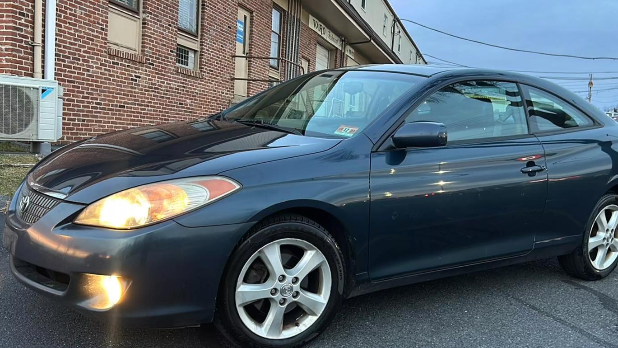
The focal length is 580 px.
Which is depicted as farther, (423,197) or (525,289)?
(525,289)

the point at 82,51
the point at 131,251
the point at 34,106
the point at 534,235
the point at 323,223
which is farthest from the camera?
the point at 82,51

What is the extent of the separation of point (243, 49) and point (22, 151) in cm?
692

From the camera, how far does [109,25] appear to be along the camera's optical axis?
10002 millimetres

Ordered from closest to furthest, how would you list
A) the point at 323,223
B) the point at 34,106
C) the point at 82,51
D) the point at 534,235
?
1. the point at 323,223
2. the point at 534,235
3. the point at 34,106
4. the point at 82,51

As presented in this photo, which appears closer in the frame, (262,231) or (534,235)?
(262,231)

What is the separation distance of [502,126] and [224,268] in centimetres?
215

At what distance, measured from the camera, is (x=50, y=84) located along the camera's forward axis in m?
8.12

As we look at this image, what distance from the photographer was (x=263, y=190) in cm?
271

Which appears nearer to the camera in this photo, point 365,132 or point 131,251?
point 131,251

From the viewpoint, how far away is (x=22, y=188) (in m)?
3.22

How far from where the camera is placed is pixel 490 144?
143 inches

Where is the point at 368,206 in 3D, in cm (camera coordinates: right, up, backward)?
(31, -17, -302)

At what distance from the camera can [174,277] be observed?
254cm

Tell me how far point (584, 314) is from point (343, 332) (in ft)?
5.44

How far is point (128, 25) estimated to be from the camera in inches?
412

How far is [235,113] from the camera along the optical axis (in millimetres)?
4173

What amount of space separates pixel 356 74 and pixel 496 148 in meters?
1.09

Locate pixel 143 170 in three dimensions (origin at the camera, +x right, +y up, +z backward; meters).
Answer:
(-0.77, 0.01, -2.72)

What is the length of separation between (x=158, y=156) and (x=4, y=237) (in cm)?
94

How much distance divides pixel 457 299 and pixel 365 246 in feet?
3.71

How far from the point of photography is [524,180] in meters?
3.66

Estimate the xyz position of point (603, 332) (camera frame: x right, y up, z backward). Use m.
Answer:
(1.76, -0.95, -3.35)
